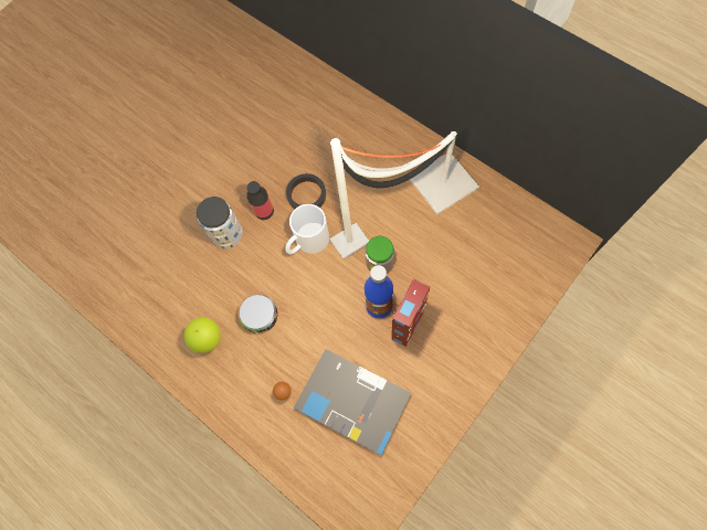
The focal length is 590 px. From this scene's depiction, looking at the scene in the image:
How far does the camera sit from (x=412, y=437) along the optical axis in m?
1.227

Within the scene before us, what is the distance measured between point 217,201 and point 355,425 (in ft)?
1.865

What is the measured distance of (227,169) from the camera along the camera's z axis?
1.466 metres

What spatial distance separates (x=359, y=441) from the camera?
3.987 ft

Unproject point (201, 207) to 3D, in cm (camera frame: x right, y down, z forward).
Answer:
(-33.3, -12.7, 128.5)

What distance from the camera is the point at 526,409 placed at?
1900 millimetres

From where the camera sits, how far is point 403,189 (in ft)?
4.670

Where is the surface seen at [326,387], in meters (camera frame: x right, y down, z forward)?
(-0.058, 0.262, 1.256)

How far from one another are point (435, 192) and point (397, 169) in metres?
0.236

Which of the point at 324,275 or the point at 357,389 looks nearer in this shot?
the point at 357,389

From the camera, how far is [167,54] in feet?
5.236

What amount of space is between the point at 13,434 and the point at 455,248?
1610 millimetres

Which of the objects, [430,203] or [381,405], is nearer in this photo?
[381,405]

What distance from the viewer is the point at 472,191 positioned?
4.590 feet

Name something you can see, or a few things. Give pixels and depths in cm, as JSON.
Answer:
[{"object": "jar", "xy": [380, 253], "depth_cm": 126.8}, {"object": "book", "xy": [352, 401], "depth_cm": 124.3}, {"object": "mug", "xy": [308, 225], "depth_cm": 139.9}, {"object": "box", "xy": [409, 313], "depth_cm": 112.9}]

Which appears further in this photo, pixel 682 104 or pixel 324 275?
pixel 324 275

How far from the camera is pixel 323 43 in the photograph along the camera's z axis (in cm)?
149.0

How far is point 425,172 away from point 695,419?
124.2 cm
